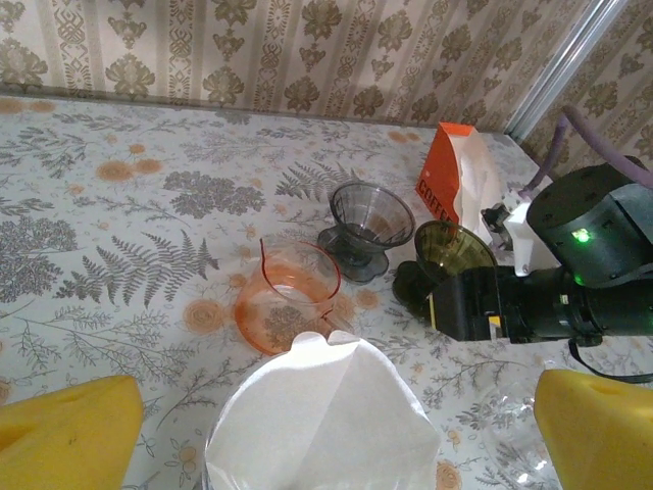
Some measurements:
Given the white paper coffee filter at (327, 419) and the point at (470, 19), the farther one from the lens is the point at (470, 19).
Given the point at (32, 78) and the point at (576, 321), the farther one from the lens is the point at (32, 78).
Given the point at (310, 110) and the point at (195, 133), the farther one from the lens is the point at (310, 110).
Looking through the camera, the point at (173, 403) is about 340 millimeters away.
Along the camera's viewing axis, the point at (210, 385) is 360 millimeters out.
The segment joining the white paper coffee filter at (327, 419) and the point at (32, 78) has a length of 642 millimeters.
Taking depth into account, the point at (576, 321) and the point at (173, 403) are 327 millimeters apart.
